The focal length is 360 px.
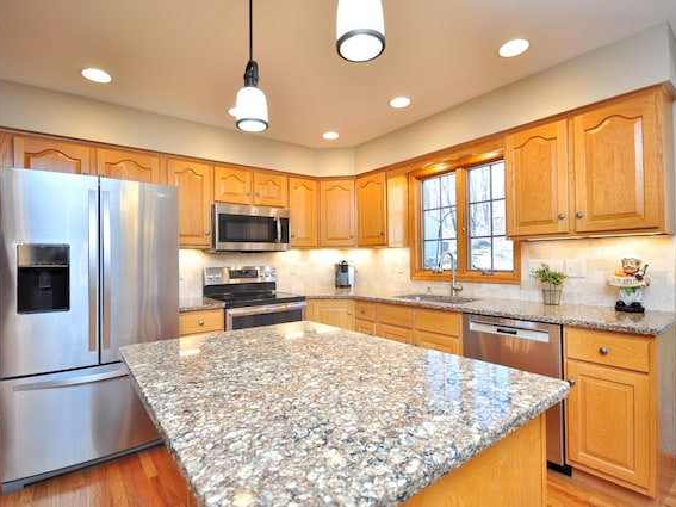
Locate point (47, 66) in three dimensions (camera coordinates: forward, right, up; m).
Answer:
(2.32, -1.81, 1.16)

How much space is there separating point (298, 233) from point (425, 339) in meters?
1.79

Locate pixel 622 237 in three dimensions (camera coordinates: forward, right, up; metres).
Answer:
(2.20, 1.76, 0.09)

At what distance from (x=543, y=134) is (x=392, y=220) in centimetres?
156

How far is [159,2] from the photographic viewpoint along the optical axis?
5.76 feet

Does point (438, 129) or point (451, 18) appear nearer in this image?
point (451, 18)

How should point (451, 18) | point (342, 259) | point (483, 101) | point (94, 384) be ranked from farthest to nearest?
point (342, 259) > point (483, 101) > point (94, 384) > point (451, 18)

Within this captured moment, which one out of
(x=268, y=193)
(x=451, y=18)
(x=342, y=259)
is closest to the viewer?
(x=451, y=18)

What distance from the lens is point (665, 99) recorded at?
1965 mm

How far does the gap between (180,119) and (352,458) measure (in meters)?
3.29

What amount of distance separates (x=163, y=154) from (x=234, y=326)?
1.55 meters

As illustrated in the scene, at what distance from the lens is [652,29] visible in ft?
6.26

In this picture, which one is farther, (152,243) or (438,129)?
(438,129)

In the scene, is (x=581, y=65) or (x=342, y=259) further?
(x=342, y=259)

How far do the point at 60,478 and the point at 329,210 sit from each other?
297 cm

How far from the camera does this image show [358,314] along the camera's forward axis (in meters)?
3.41

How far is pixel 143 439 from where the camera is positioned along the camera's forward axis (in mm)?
2412

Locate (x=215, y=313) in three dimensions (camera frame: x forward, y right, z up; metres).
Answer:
(2.95, -0.98, -0.48)

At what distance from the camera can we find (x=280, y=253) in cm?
401

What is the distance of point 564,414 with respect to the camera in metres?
1.97

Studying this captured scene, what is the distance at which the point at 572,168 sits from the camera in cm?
220

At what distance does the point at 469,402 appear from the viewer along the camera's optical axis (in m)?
0.83

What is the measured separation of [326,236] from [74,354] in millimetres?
2409
